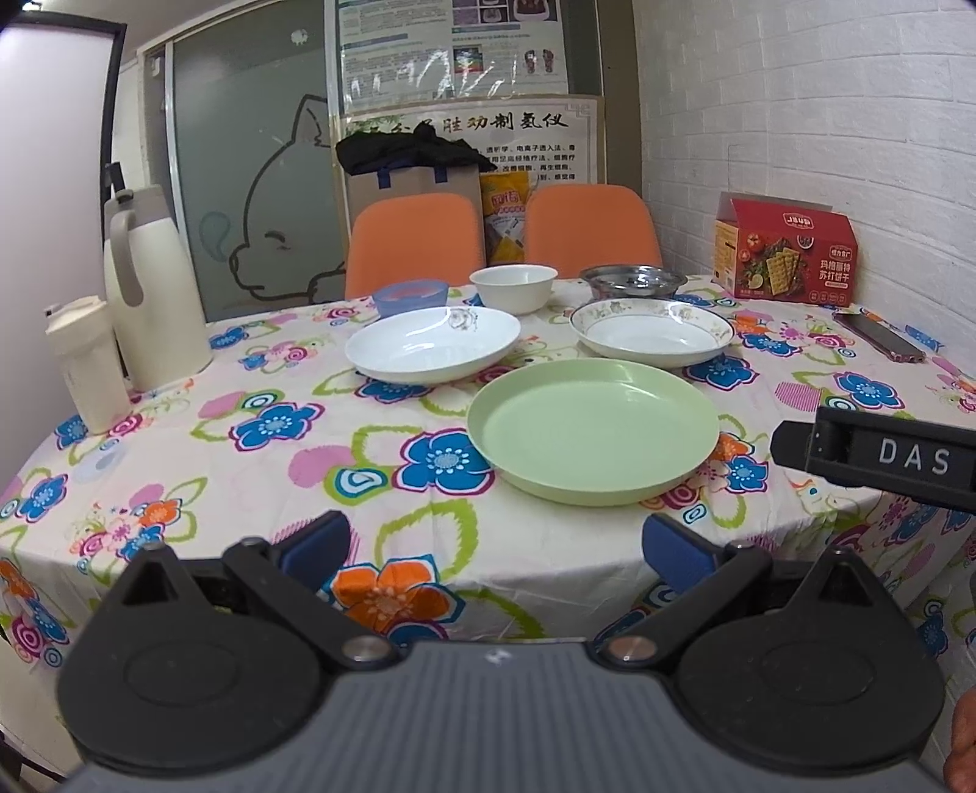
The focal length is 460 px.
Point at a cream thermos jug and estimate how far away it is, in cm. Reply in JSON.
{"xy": [153, 287], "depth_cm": 41.6}
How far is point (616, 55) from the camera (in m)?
1.235
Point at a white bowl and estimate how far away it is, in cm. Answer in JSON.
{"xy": [514, 288], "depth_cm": 54.7}
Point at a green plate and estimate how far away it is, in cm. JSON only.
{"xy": [595, 430], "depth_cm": 33.5}
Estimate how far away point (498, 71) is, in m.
1.266
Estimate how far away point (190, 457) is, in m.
0.329
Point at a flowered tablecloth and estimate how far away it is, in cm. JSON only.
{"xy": [257, 440], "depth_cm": 35.1}
